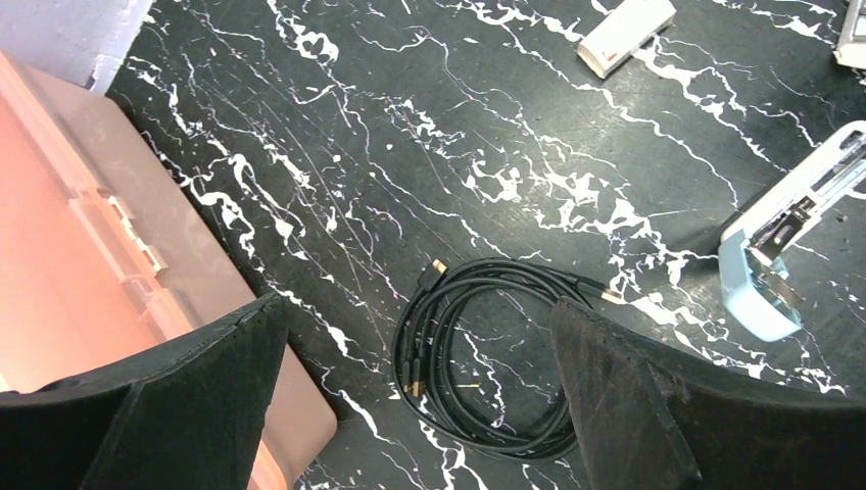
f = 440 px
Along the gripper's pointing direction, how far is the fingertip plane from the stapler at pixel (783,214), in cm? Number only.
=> 9.7
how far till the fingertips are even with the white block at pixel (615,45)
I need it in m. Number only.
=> 0.205
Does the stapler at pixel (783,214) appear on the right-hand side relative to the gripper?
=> Yes.
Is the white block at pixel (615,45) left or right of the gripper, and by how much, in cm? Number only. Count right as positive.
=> +12.7
